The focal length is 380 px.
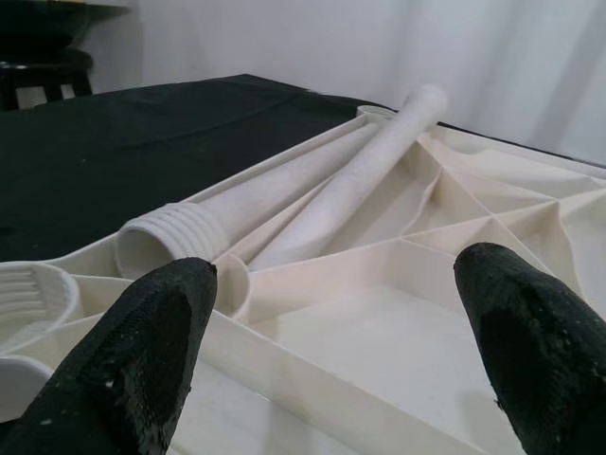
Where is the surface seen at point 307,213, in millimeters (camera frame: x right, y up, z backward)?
(2, 6, -216)

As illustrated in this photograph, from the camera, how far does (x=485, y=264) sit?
0.087m

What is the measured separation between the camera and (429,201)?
296 mm

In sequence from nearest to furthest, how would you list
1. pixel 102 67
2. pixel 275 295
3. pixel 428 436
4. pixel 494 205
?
pixel 428 436
pixel 275 295
pixel 494 205
pixel 102 67

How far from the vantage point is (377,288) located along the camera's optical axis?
0.213m

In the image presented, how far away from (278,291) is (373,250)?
0.063m

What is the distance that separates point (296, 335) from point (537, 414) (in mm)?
116

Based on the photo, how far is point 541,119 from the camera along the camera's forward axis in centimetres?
55.9

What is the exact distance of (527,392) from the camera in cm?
6.8

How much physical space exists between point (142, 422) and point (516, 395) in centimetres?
6.8

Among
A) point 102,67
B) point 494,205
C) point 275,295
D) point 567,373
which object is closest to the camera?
point 567,373

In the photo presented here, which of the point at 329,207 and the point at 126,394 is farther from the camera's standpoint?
the point at 329,207

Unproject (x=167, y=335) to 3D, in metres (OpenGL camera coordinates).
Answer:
(-0.026, -0.021, -0.074)

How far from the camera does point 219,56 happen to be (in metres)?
0.794

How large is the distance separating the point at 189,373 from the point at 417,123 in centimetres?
28.8

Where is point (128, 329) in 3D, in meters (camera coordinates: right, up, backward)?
(-0.030, -0.018, -0.066)

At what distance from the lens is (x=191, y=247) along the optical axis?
0.570 feet

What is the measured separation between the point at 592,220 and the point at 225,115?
15.07 inches

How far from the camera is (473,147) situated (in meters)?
0.404

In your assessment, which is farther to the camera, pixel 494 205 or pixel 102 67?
pixel 102 67

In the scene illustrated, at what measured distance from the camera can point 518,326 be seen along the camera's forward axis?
0.073 m

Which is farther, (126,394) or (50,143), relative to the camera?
(50,143)
